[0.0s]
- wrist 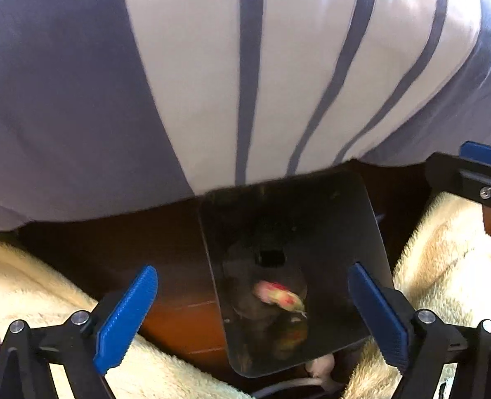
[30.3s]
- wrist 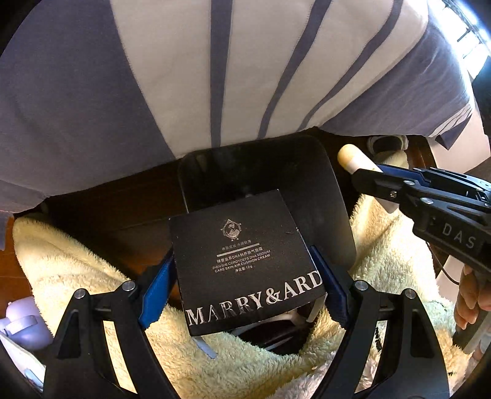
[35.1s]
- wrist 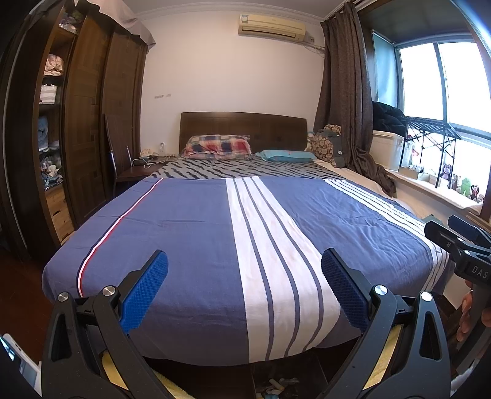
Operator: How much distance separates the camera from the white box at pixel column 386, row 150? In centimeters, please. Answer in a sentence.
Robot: The distance between the camera and the white box at pixel column 386, row 150 comes out to 124.6 centimeters.
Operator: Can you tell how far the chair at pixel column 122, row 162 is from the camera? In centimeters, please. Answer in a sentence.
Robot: In camera coordinates, the chair at pixel column 122, row 162 has a depth of 154.0 centimeters.
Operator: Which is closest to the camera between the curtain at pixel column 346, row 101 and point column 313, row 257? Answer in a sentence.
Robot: Of the curtain at pixel column 346, row 101 and point column 313, row 257, nearest the camera position is point column 313, row 257.
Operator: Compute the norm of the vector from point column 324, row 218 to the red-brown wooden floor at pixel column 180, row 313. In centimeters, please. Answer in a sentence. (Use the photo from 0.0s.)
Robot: The vector from point column 324, row 218 to the red-brown wooden floor at pixel column 180, row 313 has a length of 29.3 centimeters.
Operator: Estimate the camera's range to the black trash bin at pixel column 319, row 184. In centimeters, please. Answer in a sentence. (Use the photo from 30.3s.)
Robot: The z-distance from the camera to the black trash bin at pixel column 319, row 184 is 22.5 centimeters.
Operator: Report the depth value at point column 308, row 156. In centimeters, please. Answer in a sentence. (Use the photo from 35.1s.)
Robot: The distance from the camera to point column 308, row 156 is 184.5 centimeters.
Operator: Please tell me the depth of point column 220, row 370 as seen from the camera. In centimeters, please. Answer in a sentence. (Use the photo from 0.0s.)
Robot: Relative to the camera, point column 220, row 370 sits at a depth of 36.3 centimeters.
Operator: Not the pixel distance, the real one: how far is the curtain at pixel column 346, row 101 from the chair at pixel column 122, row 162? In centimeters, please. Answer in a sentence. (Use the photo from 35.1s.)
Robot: The distance separating the curtain at pixel column 346, row 101 and the chair at pixel column 122, row 162 is roughly 226.5 centimeters.
